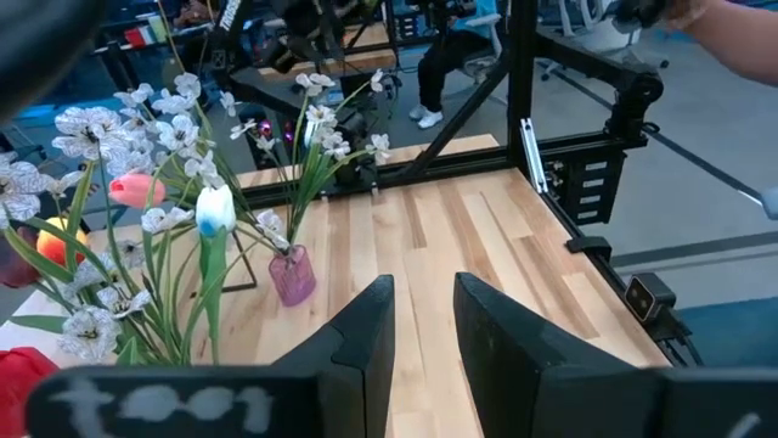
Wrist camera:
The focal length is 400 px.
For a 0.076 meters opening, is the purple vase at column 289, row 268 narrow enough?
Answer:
yes
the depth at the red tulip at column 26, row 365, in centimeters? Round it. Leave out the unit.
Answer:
17
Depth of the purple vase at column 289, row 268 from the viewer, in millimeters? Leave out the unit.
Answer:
571
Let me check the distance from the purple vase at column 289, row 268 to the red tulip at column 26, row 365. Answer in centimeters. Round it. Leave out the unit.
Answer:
41
